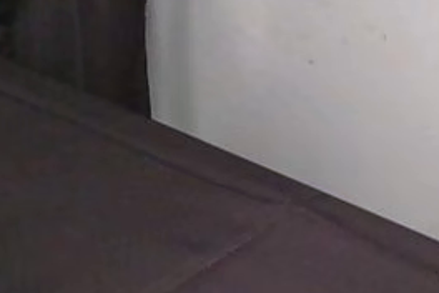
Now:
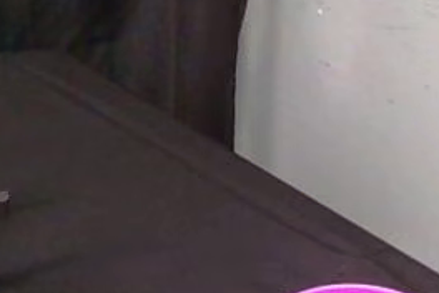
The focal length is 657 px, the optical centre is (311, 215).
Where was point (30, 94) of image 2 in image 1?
out of view
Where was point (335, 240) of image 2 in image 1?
[264, 192]
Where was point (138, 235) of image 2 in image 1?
[50, 205]
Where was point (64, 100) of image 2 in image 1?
out of view
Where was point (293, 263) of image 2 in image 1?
[222, 218]
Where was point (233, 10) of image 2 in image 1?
out of view
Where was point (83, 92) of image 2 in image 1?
out of view
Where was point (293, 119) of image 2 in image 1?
[212, 93]
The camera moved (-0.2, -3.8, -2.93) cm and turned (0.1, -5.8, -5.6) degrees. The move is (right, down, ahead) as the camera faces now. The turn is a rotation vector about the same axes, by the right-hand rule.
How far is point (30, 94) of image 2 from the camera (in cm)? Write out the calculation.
Match in image 1: out of view, so can't triangulate
Depth ~ 73.8 cm
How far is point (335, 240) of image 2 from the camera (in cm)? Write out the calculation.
Match in image 1: (264, 192)
Lens distortion: small
With the camera's turn undone = (264, 192) rotated by (-0.1, 5.8, 5.6) degrees = (333, 192)
Disparity in y = 192 - 240 = -48 px
Pixels from centre = 192 - 215 = -23 px
Depth = (focal length * move down - pixels from centre * move ahead) / disparity = (657 * (-3.8) - (-23) * (-2.93)) / (-48) = (-2496.6 - 67.39) / (-48) = -2563.99 / (-48) = 53.4 cm
